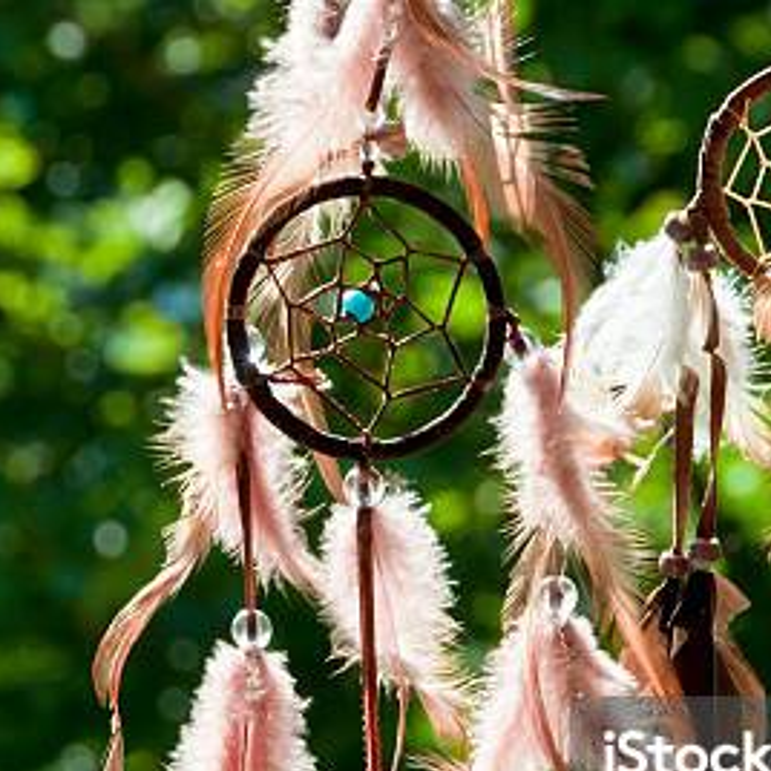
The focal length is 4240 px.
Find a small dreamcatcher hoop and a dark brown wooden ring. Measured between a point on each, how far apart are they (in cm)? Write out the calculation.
Small dreamcatcher hoop: pixel (366, 317), depth ≈ 95.8 cm
Dark brown wooden ring: pixel (263, 381), depth ≈ 94.4 cm
Gap across the image ≈ 2.7 cm
Depth gap = 95.8 − 94.4 = 1.4 cm
Total distance = √(gap across the image² + depth gap²) = √(2.7² + 1.4²) = 3.0 cm
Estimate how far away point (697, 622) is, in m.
0.983
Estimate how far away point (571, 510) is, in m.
0.958
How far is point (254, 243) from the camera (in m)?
0.946
